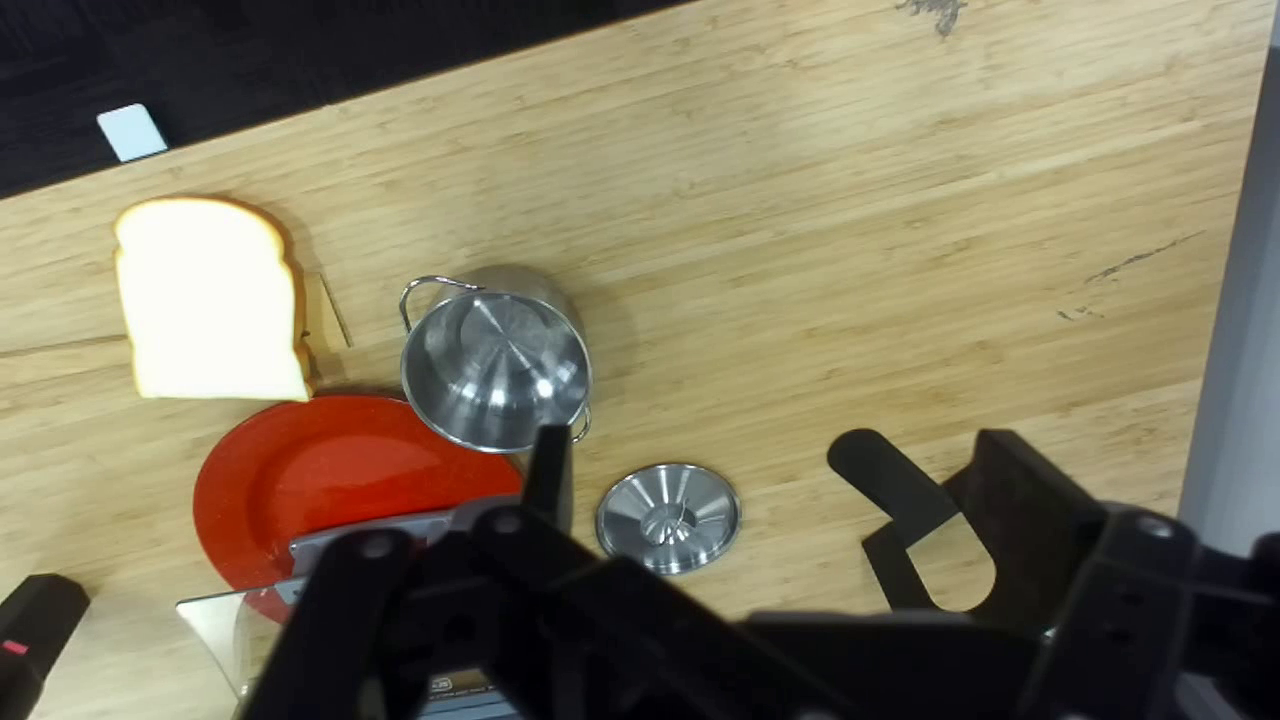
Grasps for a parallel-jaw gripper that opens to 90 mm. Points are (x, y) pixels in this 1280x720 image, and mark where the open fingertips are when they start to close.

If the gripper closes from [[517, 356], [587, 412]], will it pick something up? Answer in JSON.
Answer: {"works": true}

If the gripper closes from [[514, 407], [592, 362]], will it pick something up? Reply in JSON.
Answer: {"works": false, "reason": "too_narrow"}

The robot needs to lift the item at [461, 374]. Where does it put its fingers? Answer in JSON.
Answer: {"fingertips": [[398, 395], [483, 335]]}

